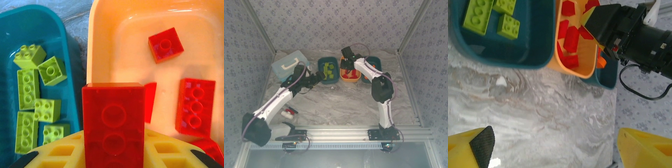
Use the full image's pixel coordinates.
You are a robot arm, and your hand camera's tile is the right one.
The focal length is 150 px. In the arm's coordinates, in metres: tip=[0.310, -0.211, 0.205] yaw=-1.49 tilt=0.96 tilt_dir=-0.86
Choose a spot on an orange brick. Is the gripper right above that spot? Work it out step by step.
Orange brick: pixel (600, 62)
Where the gripper would land: (458, 108)
Offset right in the image ≈ 0.408 m
Offset up in the image ≈ 0.115 m
Image right, in the arm's axes = (cos(yaw), sin(yaw)) = (cos(-1.49), sin(-1.49)) = (0.081, -0.997)
Image up, in the arm's axes = (-sin(yaw), cos(yaw)) = (0.997, 0.081)
Move = offset right × image right + offset up × image up = 0.408 × (0.081, -0.997) + 0.115 × (0.997, 0.081) = (0.148, -0.397) m
Goal = tip + move = (0.310, -0.211) + (0.148, -0.397) = (0.458, -0.608) m
Distance to move = √(0.148² + (-0.397)²) = 0.424 m
Lined up (within 0.02 m)? 0.424 ≥ 0.02, so no
